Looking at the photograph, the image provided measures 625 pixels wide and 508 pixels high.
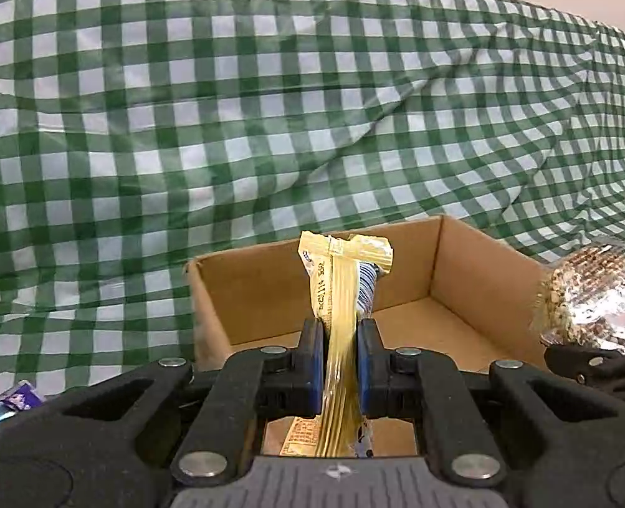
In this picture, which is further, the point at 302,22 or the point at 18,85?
the point at 302,22

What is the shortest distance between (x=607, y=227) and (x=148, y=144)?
835mm

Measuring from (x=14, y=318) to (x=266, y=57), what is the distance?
18.87 inches

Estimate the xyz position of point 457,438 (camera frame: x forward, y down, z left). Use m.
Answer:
(0.066, 0.029, -0.022)

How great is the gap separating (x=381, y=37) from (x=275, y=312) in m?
0.488

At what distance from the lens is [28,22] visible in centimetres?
46.7

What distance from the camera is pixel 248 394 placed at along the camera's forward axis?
0.082m

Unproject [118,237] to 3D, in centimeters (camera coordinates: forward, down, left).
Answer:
(55.8, -1.8, 24.8)

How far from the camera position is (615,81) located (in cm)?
97.3

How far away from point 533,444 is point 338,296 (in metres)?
0.083

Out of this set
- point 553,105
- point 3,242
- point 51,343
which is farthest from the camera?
point 553,105

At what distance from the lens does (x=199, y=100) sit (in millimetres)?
586

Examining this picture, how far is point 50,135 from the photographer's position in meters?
0.474

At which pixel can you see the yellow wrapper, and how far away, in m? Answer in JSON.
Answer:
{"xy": [339, 300], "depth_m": 0.140}

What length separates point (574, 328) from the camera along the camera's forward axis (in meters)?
0.211

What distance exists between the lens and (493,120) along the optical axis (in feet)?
2.546

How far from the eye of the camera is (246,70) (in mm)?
600

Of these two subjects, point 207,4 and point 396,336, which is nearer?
point 396,336
